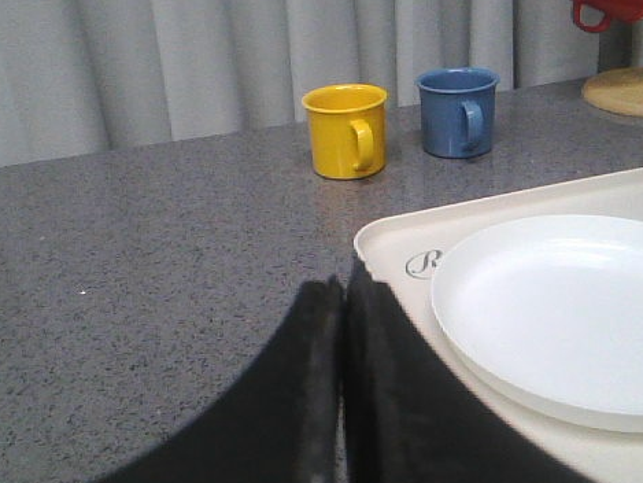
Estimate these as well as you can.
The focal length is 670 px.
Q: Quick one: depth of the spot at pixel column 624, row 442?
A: 31.3 centimetres
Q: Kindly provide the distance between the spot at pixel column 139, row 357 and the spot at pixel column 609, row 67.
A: 70.0 centimetres
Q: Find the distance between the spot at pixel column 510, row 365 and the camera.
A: 36.5 centimetres
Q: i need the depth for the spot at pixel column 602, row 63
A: 82.9 centimetres
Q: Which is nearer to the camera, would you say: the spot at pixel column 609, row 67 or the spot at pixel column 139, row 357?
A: the spot at pixel column 139, row 357
